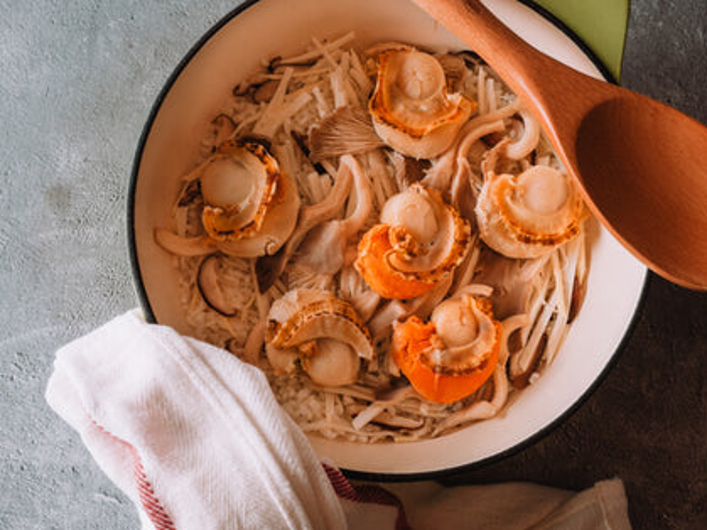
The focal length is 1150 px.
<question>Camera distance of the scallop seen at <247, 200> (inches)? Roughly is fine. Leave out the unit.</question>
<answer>20</answer>
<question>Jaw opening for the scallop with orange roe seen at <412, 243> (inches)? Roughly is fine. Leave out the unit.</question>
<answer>2</answer>
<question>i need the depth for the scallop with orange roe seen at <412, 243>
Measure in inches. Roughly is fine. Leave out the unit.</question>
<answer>19</answer>
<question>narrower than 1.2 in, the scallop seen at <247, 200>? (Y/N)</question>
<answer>N</answer>
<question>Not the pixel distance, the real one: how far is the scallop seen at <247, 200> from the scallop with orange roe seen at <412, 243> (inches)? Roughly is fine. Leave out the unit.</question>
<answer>3</answer>
